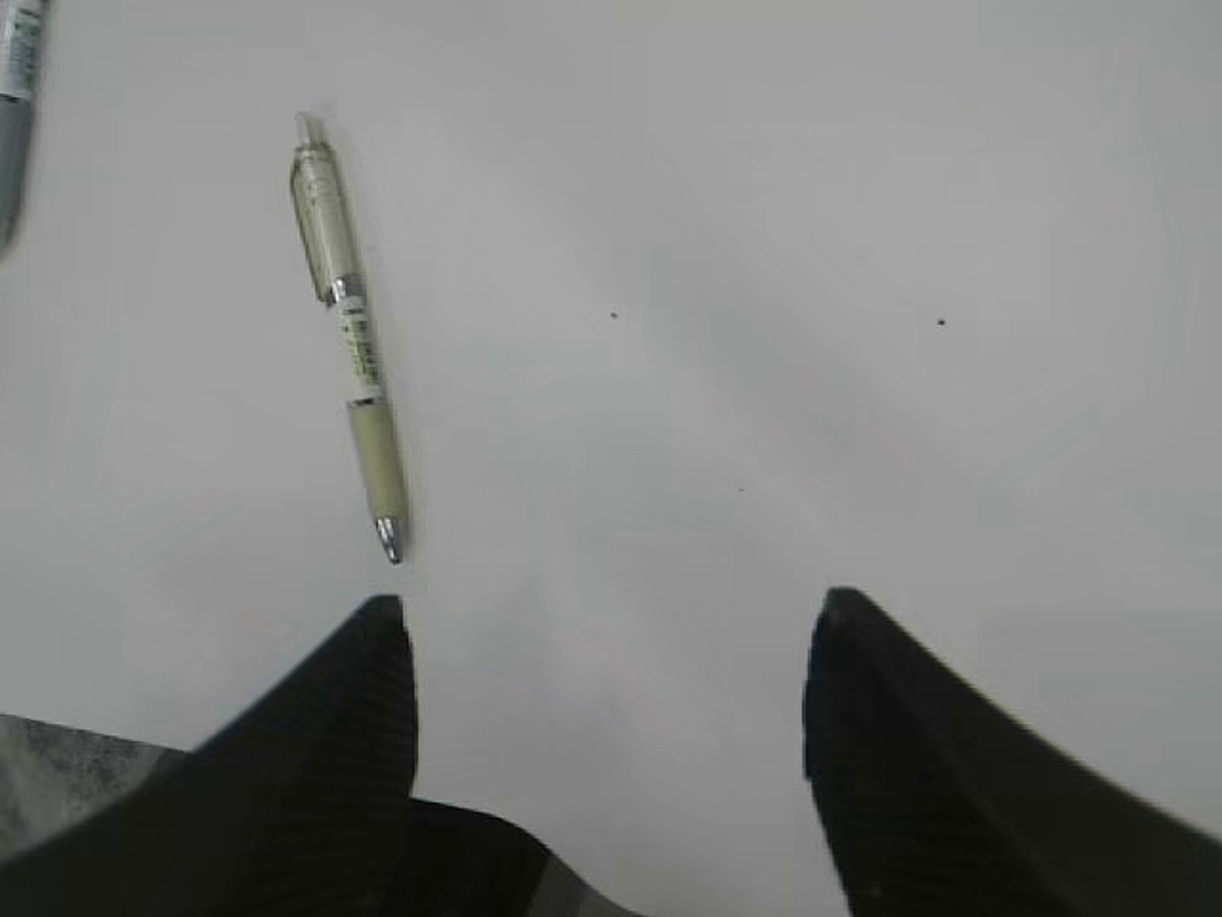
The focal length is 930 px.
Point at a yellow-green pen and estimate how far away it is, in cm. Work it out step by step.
Location: (348, 335)
Opposite edges: (300, 116), (404, 558)
Span in pixels = sqrt((404 - 300)^2 + (558 - 116)^2) = 454 px
Physical span ≈ 15.1 cm
Depth = focal length * physical span / span in pixels = 930 * 15.1 / 454 = 30.9 cm
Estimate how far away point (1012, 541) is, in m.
0.295
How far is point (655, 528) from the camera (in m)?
0.309
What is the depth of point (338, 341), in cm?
31.4
